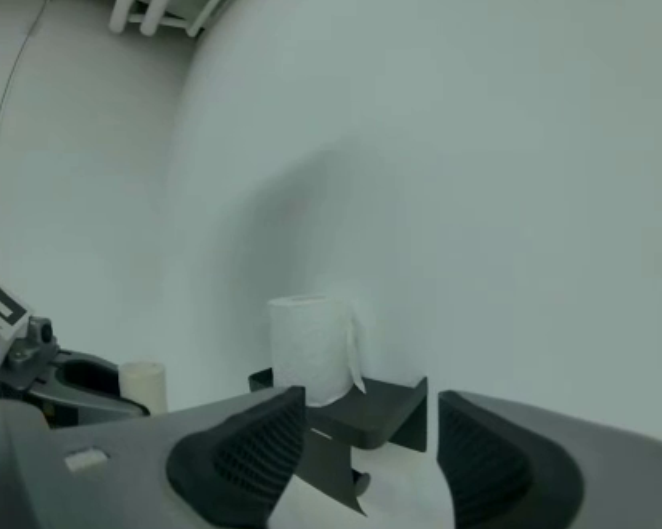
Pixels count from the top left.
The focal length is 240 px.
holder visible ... Yes.
